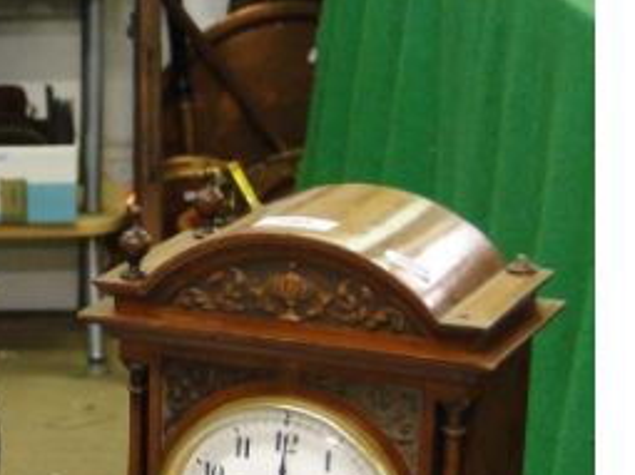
Q1. What's your best estimate of how long the arched wooden top at <342, 264> is?
A1. about 0.20 metres

Q2. distance camera the arched wooden top at <342, 264>
A2. about 1.53 metres

